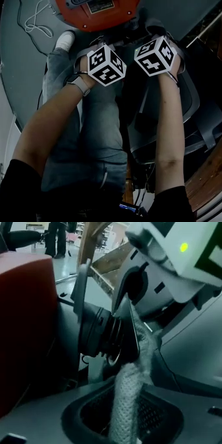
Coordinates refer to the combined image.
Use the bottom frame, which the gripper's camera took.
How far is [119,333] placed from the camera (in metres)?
0.109

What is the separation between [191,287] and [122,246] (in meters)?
0.890

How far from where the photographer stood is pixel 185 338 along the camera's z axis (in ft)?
1.100

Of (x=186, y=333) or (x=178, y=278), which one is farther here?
(x=186, y=333)

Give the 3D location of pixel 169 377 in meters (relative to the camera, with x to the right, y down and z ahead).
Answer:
(0.267, 0.208, 0.388)

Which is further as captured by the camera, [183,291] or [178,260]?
[183,291]

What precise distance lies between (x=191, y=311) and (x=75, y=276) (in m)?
1.169

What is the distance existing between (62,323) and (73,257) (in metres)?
2.222

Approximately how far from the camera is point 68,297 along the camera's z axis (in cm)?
9.7

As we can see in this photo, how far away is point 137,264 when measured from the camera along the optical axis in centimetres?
10.7

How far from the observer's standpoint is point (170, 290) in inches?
2.96

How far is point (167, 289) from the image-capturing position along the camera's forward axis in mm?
79

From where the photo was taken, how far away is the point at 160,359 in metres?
0.449

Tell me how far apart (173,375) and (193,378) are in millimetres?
93

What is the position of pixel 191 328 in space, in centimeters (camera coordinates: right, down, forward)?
(31.3, -1.9, 31.5)

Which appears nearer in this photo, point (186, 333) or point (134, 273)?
point (134, 273)

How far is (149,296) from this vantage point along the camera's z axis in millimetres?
100
